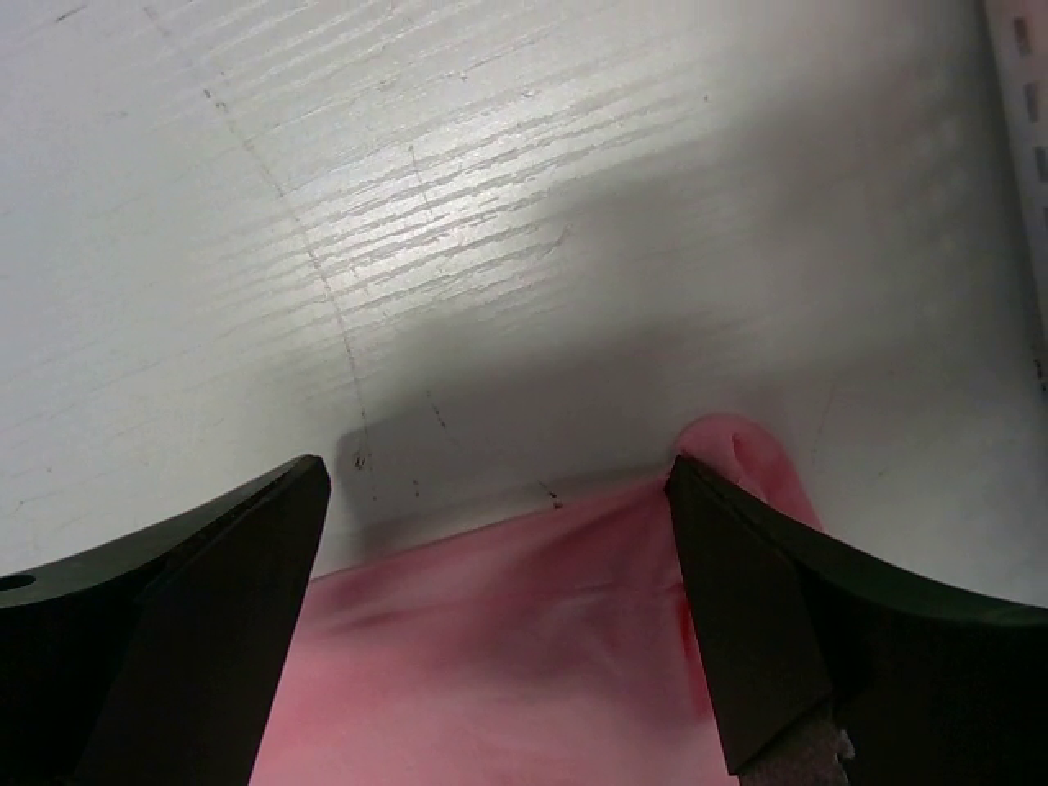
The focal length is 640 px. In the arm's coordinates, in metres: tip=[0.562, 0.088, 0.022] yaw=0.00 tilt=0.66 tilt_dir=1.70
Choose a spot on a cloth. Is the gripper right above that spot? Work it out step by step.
Cloth: pixel (521, 650)
Going straight down, the gripper lands at: (499, 468)
Gap right in the picture ~ 0.006 m
Gap up in the picture ~ -0.047 m
Picture right, in the arm's axes = (cos(yaw), sin(yaw)) = (cos(0.00), sin(0.00)) = (1.000, 0.000)
Picture up, in the arm's axes = (-sin(yaw), cos(yaw)) = (0.000, 1.000)
Move = gap right * picture right + gap up * picture up = 0.006 * (1.000, 0.000) + (-0.047) * (0.000, 1.000) = (0.006, -0.047) m
Target = tip + move = (0.562, 0.088) + (0.006, -0.047) = (0.568, 0.041) m
Length of the move = sqrt(0.006**2 + (-0.047)**2) = 0.047 m
Lined up (within 0.02 m)? 0.047 >= 0.02, so no
